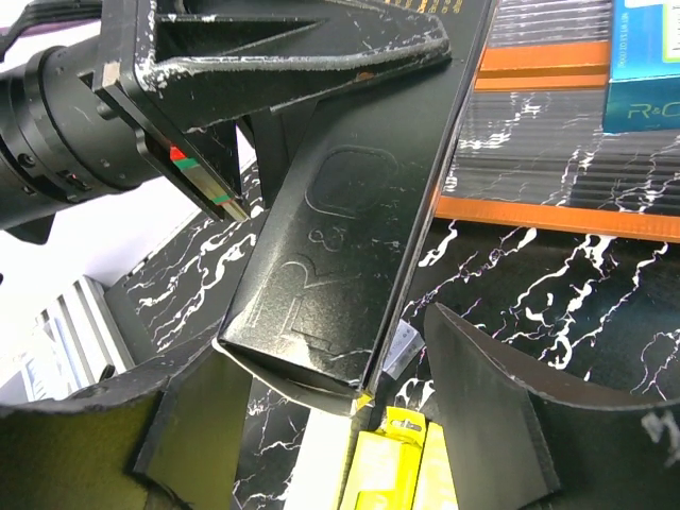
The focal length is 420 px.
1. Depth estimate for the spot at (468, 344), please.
Roughly 4.0 inches from the viewpoint.
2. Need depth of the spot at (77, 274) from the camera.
23.0 inches from the camera.
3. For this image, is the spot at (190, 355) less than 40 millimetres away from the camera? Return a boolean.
False
